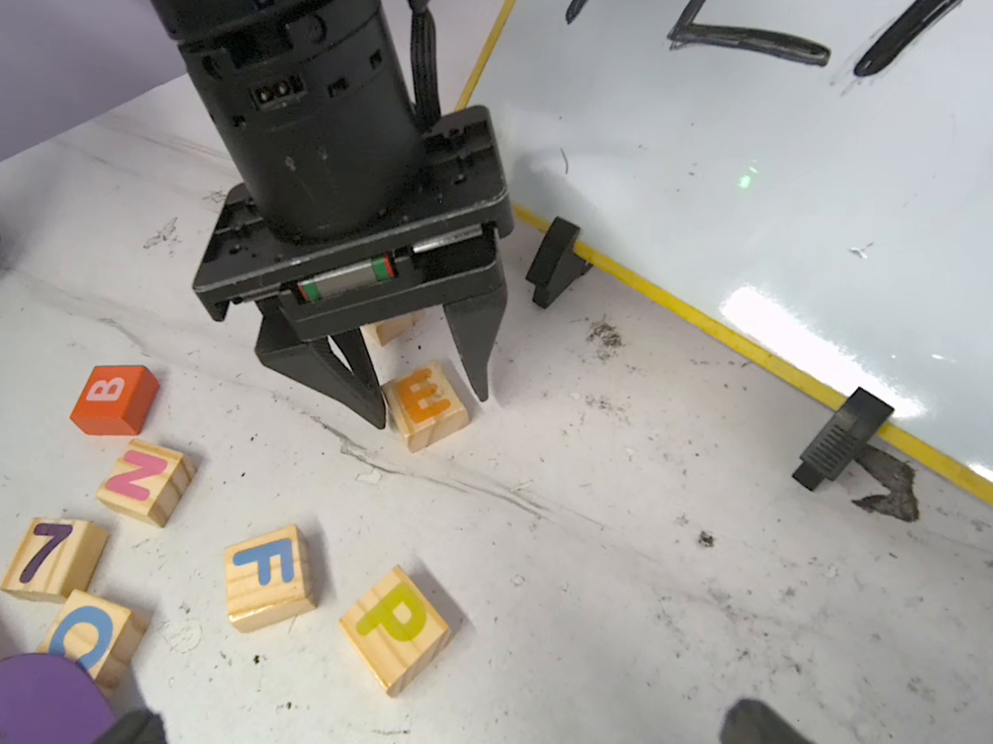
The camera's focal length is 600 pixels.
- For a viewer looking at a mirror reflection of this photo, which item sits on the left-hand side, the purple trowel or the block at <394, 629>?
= the block
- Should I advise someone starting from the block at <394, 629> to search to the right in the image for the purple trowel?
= no
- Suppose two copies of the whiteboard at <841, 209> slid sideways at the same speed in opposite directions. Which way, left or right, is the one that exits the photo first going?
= right
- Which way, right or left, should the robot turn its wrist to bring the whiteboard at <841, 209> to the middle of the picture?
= right
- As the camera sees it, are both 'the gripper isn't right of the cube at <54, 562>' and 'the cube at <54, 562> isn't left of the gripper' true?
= no
